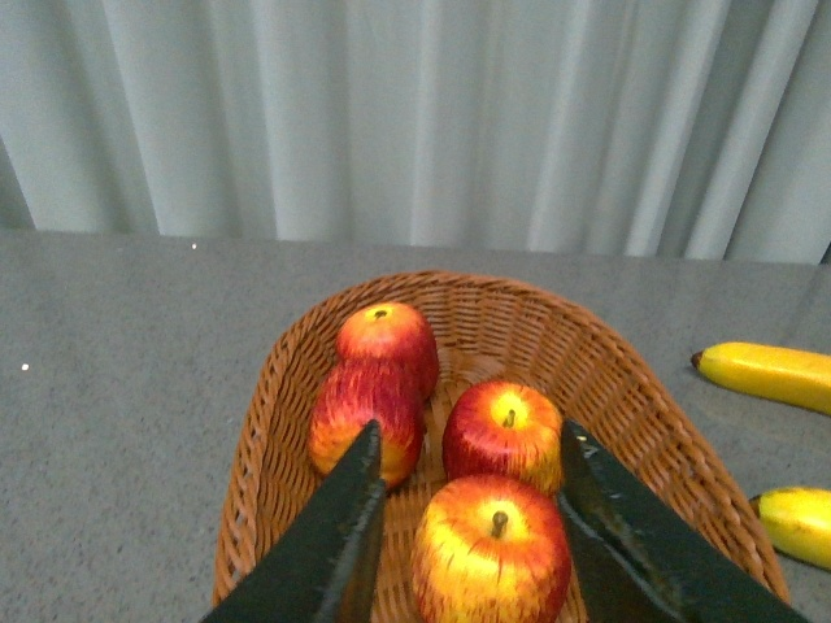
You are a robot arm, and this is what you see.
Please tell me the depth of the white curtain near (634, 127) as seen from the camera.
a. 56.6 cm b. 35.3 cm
a
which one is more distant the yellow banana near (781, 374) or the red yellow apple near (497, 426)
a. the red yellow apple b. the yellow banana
b
